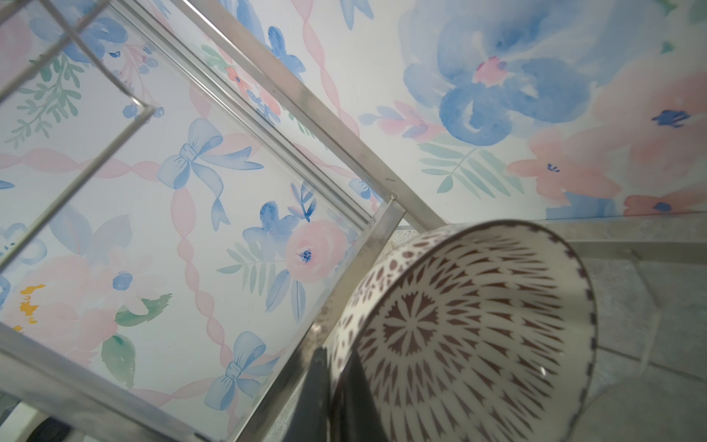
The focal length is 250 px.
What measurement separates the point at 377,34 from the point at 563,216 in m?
0.23

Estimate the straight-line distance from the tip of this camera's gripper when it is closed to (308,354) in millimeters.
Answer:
35

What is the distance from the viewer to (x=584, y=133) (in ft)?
0.57

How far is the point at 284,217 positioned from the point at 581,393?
19.07 inches

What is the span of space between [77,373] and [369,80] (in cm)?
28.8

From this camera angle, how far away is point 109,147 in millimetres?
433

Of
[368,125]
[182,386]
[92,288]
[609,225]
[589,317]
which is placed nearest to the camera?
[589,317]

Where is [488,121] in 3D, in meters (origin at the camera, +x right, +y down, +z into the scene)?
(0.129, -0.080, 0.211)

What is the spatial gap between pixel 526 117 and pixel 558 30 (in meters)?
0.06

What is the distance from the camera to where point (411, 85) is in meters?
0.23

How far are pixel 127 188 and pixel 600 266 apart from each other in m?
0.62

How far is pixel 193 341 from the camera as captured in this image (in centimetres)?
46.4

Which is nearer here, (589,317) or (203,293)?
(589,317)

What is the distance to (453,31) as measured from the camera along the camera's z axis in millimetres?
178

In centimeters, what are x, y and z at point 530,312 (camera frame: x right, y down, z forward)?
(9.5, 4.2, 12.2)

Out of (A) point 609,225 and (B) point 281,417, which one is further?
(A) point 609,225

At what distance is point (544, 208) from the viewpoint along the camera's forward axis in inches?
9.34

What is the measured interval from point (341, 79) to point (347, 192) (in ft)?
0.86

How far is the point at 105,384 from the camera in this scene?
0.337 feet

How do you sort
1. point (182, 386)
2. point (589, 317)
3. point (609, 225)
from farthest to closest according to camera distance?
point (182, 386) > point (609, 225) > point (589, 317)

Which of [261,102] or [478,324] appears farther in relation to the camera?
[261,102]

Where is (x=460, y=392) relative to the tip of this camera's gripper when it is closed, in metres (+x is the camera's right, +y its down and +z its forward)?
(0.062, 0.031, 0.032)

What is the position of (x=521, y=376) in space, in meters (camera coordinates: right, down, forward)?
(0.091, 0.072, 0.122)

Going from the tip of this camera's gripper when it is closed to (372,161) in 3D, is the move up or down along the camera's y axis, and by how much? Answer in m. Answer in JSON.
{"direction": "up", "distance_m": 0.083}

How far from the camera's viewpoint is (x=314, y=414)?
63 mm

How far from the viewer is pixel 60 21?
41.8 cm

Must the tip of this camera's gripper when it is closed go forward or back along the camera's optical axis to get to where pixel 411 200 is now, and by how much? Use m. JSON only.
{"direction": "forward", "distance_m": 0.050}
